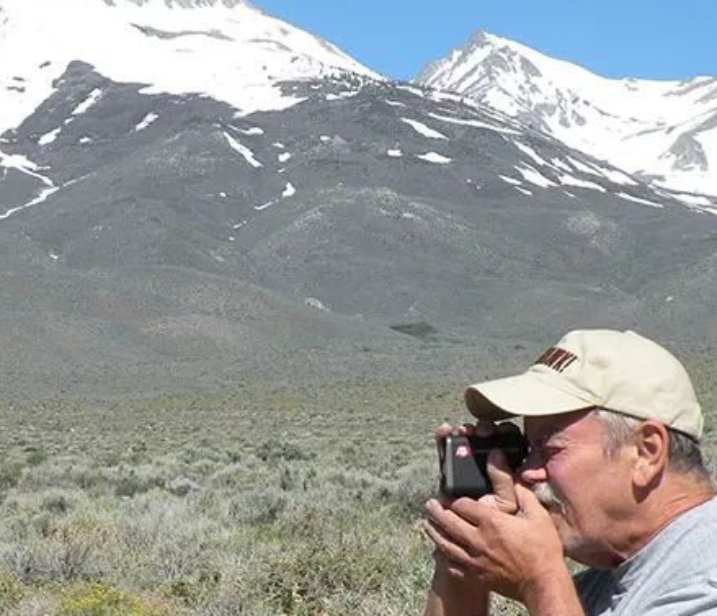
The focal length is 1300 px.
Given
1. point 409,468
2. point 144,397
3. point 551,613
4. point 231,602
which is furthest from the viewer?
point 144,397

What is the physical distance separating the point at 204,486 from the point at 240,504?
413 cm

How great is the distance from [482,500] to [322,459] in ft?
69.3

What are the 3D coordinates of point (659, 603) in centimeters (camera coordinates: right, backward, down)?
(44, -187, 43)

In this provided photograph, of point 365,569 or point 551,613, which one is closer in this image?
point 551,613

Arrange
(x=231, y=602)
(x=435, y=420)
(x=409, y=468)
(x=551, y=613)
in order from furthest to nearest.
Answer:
(x=435, y=420) → (x=409, y=468) → (x=231, y=602) → (x=551, y=613)

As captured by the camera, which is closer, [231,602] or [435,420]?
[231,602]

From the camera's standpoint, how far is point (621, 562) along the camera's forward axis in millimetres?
2051

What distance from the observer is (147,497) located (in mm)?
16146

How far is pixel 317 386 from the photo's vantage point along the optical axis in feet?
197

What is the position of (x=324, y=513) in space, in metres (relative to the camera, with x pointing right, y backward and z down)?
(-0.33, -12.31, 1.97)

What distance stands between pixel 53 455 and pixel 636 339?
24883mm

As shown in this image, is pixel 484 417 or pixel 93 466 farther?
pixel 93 466

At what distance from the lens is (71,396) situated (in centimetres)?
5557

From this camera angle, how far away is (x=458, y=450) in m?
2.04

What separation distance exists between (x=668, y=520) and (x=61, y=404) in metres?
49.9

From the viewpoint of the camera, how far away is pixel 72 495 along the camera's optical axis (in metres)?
16.3

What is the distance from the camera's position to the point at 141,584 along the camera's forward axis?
9.52 meters

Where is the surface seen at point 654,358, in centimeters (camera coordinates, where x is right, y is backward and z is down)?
(47, -206, 8)

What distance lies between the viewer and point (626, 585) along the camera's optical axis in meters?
2.01

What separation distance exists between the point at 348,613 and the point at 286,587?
1.32m

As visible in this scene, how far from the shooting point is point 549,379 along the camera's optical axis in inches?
80.4

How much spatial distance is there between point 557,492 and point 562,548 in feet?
0.35
